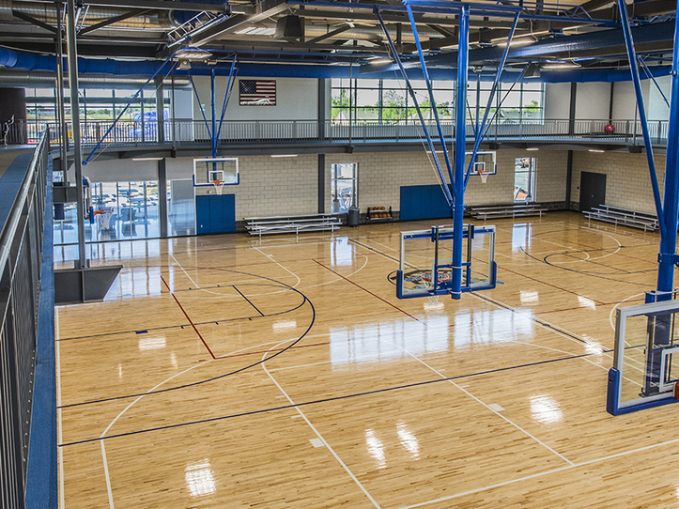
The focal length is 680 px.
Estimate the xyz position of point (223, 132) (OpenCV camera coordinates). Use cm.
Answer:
(-504, -526, 2926)

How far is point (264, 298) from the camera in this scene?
1930 cm

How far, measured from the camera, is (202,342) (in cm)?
1554

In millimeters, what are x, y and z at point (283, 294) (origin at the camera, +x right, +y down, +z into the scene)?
(-1639, 1158, 19677)

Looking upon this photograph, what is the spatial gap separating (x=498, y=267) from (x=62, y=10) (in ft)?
50.9

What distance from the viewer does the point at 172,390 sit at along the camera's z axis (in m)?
12.9

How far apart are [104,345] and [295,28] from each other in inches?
346

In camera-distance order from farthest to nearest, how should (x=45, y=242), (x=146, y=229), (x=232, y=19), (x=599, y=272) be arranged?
1. (x=146, y=229)
2. (x=599, y=272)
3. (x=232, y=19)
4. (x=45, y=242)

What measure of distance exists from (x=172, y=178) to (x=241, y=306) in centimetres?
1194

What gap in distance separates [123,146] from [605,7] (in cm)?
1754

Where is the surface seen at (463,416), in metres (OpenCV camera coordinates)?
(2.16, 2.82, 11.91)

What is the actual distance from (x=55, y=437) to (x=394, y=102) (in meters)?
30.6

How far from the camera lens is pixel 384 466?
403 inches

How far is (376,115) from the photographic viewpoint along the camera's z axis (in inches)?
1280

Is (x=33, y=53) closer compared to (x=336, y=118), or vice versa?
(x=33, y=53)

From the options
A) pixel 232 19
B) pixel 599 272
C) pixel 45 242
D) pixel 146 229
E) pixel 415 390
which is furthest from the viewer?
pixel 146 229

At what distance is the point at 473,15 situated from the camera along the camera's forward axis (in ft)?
57.5

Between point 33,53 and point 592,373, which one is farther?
point 33,53

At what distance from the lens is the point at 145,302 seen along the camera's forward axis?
18.7 metres

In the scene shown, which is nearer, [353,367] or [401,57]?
[353,367]

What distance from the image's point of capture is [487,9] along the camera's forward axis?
14.7m

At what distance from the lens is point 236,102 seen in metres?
29.5

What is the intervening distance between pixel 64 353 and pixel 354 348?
6369 millimetres
